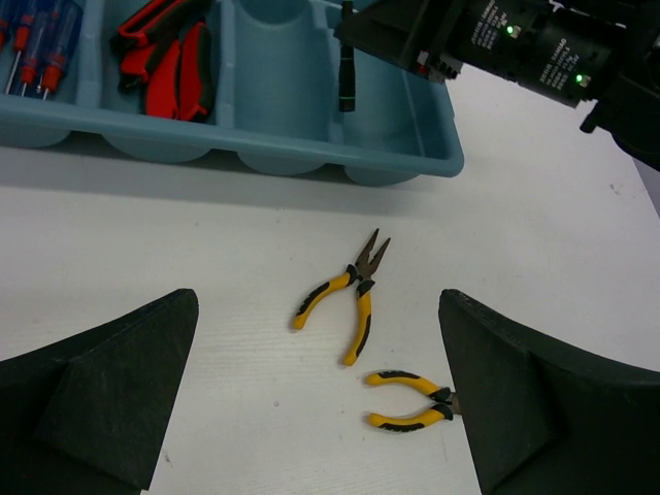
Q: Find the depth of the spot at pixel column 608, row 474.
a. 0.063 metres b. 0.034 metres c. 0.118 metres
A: a. 0.063 metres
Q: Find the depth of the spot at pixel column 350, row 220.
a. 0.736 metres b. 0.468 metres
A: b. 0.468 metres
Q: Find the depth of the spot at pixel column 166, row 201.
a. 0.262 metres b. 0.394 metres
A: b. 0.394 metres
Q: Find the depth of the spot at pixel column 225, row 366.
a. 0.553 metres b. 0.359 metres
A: b. 0.359 metres
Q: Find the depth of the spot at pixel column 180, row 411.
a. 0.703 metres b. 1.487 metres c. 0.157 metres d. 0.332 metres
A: d. 0.332 metres
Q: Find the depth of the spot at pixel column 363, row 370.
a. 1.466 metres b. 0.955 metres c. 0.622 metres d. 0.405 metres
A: d. 0.405 metres
